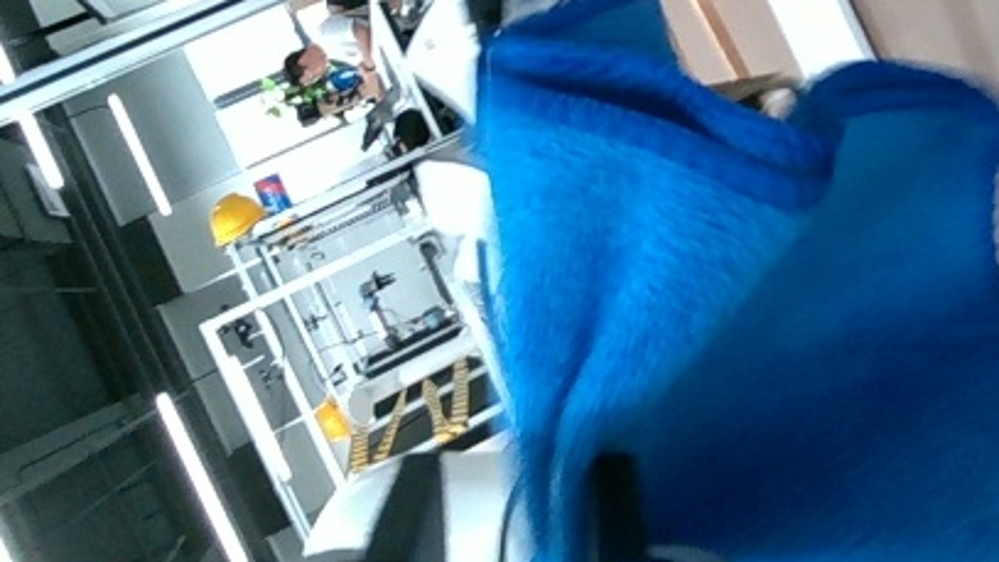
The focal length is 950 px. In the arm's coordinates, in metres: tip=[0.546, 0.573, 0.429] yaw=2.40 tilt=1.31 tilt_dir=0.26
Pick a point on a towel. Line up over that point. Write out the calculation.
Towel: at (762, 305)
Spot straight below the gripper: (808, 348)
Error right in the picture ≈ -0.009 m
Error up in the picture ≈ 0.008 m
Picture right, in the arm's axes = (cos(yaw), sin(yaw)) = (cos(2.40), sin(2.40)) = (-0.737, 0.675)
Picture up, in the arm's axes = (-sin(yaw), cos(yaw)) = (-0.675, -0.737)
Move = error right * picture right + error up * picture up = -0.009 * (-0.737, 0.675) + 0.008 * (-0.675, -0.737) = (0.001, -0.012) m
New position = tip + move = (0.546, 0.573) + (0.001, -0.012) = (0.547, 0.561) m
Length of the move = sqrt(0.001^2 + (-0.012)^2) = 0.012 m
Lined up already (within 0.02 m)? 0.012 < 0.02, so yes
